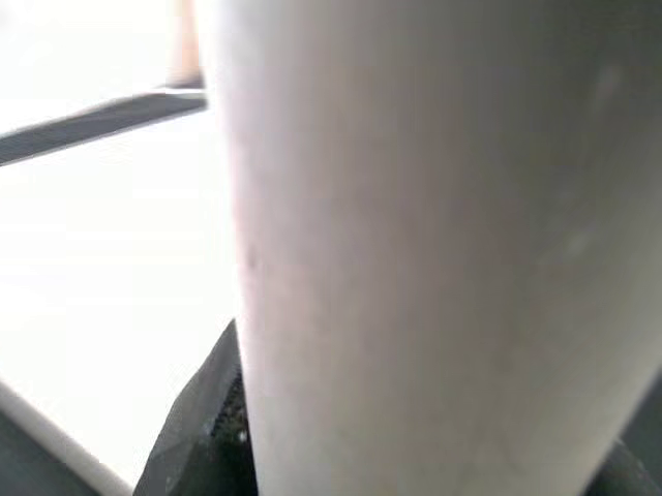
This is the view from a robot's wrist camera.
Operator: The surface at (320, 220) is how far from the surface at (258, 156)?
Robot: About 11 millimetres
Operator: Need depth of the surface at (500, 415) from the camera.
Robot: About 52 millimetres
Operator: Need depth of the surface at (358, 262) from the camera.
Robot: About 46 millimetres
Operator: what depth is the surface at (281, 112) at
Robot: About 45 millimetres
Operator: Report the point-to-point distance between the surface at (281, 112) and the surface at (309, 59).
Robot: About 6 millimetres
